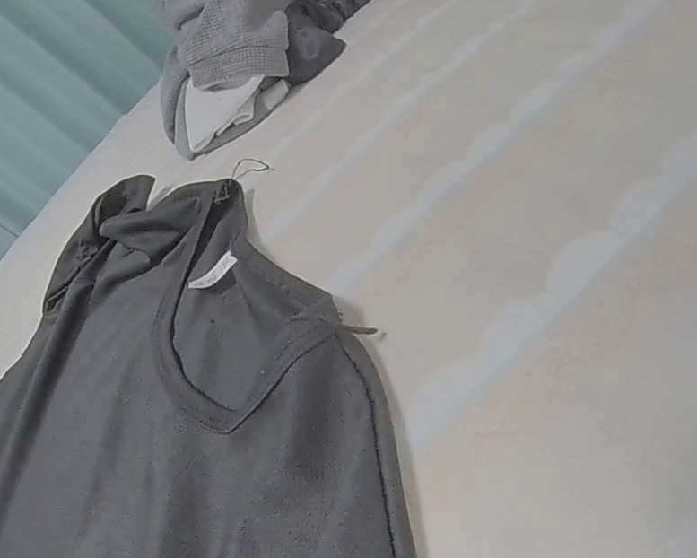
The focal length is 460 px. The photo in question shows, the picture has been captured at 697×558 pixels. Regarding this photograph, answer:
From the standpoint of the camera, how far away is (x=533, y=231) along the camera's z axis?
0.519 feet

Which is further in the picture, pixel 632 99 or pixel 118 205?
pixel 118 205

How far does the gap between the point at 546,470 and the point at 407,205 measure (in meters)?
0.126

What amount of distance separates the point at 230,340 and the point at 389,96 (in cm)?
17.3

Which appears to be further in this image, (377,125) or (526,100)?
(377,125)

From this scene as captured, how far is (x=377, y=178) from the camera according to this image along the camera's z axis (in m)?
0.230

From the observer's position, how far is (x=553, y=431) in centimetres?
11.1

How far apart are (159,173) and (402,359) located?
0.420 m

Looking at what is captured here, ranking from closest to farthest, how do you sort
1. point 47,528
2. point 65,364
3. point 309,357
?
point 309,357, point 47,528, point 65,364

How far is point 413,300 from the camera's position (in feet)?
0.548

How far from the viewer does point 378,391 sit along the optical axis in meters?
0.141

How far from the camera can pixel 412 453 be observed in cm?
12.7

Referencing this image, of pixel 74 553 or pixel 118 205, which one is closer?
pixel 74 553

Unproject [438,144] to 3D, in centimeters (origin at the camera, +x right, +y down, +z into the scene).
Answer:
(4.2, -6.2, 22.1)

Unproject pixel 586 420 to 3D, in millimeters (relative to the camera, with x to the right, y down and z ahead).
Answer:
(60, 32, 109)

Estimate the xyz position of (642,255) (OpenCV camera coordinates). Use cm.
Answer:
(8.5, -1.0, 13.0)

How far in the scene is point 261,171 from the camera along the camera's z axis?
317mm

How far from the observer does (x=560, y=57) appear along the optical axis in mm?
215

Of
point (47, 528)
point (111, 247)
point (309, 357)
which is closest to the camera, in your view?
point (309, 357)

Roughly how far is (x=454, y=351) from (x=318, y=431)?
0.160ft

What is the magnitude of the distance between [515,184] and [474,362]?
7.6 centimetres

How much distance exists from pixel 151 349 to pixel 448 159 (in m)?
0.177

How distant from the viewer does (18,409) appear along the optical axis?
0.300 m
